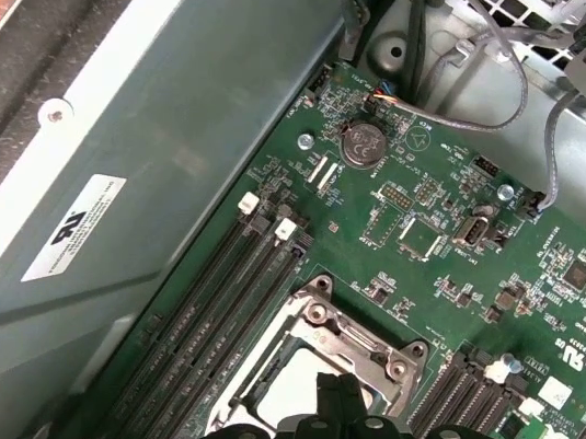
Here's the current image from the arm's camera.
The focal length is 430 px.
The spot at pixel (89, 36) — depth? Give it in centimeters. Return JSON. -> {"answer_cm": 6.3}
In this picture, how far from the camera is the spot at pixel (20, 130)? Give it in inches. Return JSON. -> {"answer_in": 2.5}
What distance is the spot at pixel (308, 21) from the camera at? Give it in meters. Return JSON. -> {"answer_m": 0.166}
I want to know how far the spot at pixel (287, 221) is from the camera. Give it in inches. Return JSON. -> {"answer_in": 7.6}
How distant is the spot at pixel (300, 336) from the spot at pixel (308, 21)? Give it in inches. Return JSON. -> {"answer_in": 5.4}
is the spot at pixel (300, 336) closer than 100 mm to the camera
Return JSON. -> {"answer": false}
